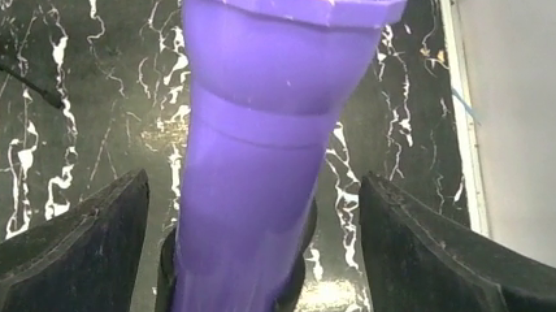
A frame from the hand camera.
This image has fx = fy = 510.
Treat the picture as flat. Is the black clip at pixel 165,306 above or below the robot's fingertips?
below
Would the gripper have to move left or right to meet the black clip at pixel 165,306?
left
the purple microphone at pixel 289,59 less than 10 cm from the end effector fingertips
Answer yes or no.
yes
